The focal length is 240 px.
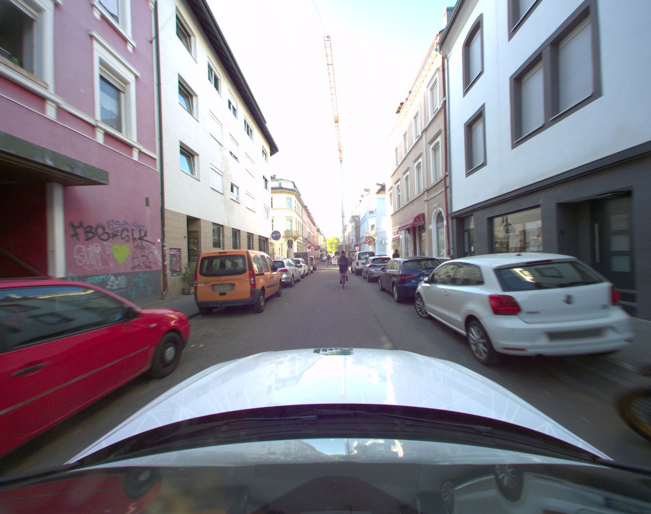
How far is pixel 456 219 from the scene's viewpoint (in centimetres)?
1118

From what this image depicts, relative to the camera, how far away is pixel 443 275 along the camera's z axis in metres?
4.64

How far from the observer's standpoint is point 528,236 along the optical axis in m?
7.28

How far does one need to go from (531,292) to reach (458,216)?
29.3ft

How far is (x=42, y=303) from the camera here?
6.95 feet

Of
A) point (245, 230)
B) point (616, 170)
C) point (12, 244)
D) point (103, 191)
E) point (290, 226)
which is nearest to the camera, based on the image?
point (616, 170)

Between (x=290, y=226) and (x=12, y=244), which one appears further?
(x=290, y=226)

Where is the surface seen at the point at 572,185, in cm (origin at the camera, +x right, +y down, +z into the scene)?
(564, -161, 566)

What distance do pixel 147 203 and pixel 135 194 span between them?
0.46m

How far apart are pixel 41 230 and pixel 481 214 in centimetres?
1278

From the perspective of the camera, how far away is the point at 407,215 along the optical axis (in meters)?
18.4

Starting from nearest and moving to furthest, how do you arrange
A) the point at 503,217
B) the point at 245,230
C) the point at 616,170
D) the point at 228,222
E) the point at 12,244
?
the point at 616,170 < the point at 12,244 < the point at 503,217 < the point at 228,222 < the point at 245,230

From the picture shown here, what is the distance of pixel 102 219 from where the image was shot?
21.5 ft

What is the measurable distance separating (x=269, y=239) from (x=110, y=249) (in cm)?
1692

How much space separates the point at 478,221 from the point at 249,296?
28.6 ft

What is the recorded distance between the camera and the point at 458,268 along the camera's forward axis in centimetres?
424

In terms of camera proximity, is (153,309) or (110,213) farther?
(110,213)

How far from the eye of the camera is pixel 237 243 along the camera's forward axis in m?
16.4

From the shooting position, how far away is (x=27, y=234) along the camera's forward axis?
5456mm

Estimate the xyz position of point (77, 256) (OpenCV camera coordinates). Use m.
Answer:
(-6.07, 0.01, 5.85)

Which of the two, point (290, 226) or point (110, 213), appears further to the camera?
point (290, 226)

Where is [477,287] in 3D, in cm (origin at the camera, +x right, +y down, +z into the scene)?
(213, 45, 351)

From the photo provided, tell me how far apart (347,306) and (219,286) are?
12.0 ft
